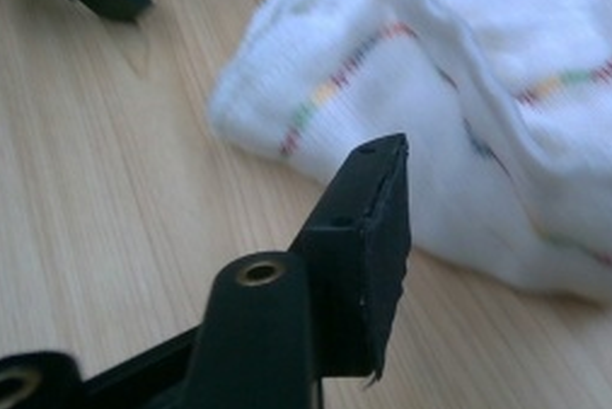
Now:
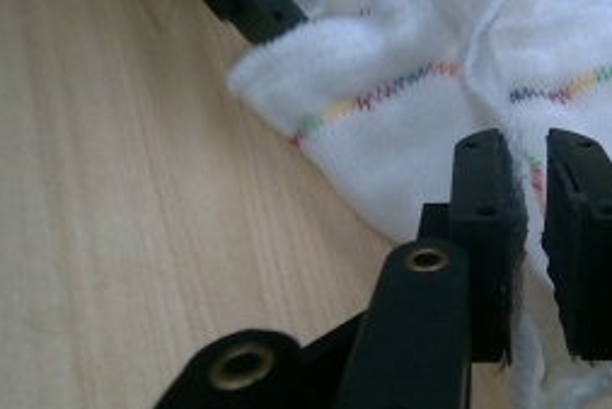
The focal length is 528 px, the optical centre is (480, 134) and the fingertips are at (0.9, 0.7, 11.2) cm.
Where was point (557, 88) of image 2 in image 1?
[526, 89]
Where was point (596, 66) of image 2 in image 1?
[562, 69]
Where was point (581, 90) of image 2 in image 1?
[548, 92]
